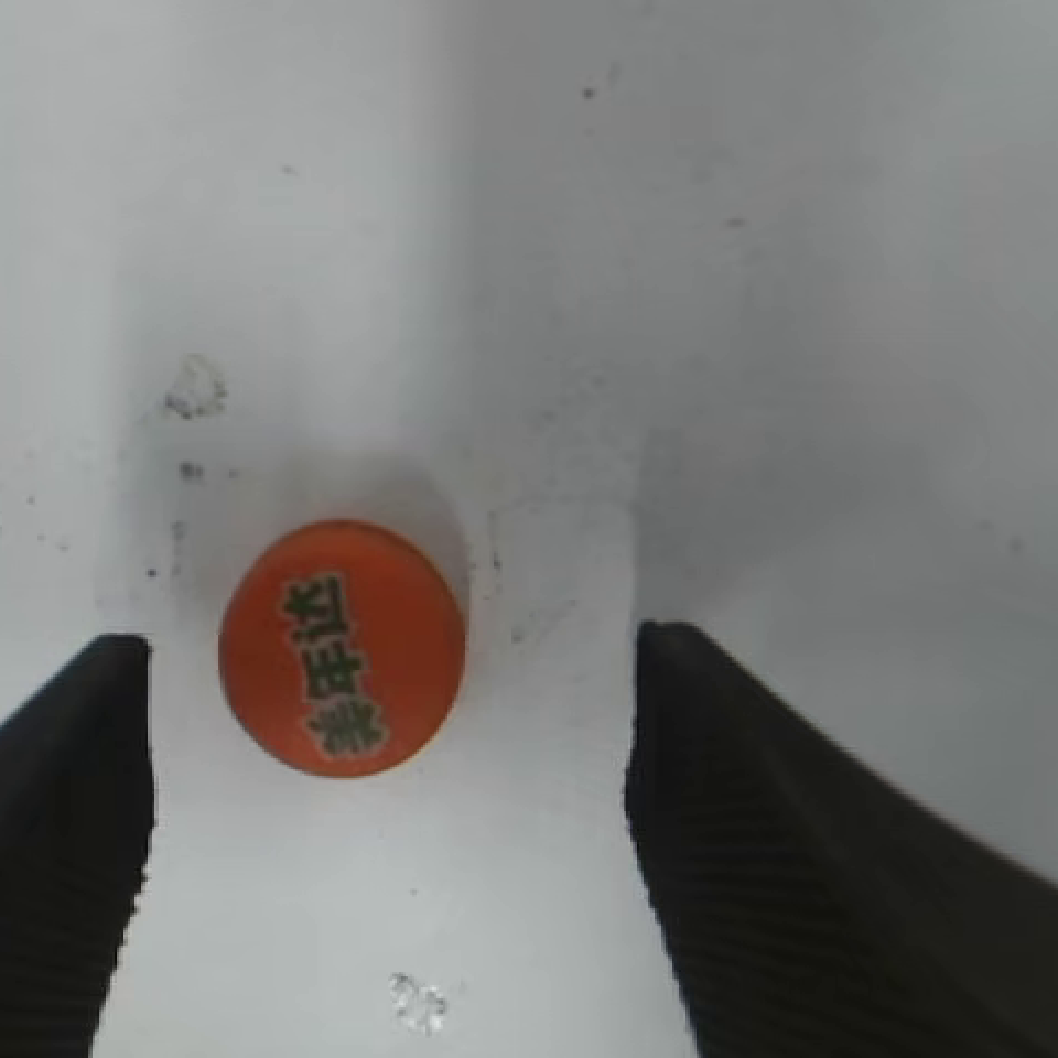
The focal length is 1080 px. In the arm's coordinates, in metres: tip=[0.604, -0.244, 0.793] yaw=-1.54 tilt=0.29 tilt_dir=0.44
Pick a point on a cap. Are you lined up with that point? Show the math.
Cap: pixel (344, 642)
Going straight down, the gripper lands at: (396, 704)
Gap right in the image: about -0.006 m
Gap up in the image: about 0.007 m
Image right, in the arm's axes = (cos(yaw), sin(yaw)) = (cos(-1.54), sin(-1.54)) = (0.031, -1.000)
Image up, in the arm's axes = (-sin(yaw), cos(yaw)) = (1.000, 0.031)
Move = gap right * image right + gap up * image up = -0.006 * (0.031, -1.000) + 0.007 * (1.000, 0.031) = (0.007, 0.006) m
Goal = tip + move = (0.604, -0.244) + (0.007, 0.006) = (0.611, -0.238) m
Length of the move = sqrt(0.007^2 + 0.006^2) = 0.009 m
Lined up (within 0.02 m)? 0.009 < 0.02, so yes
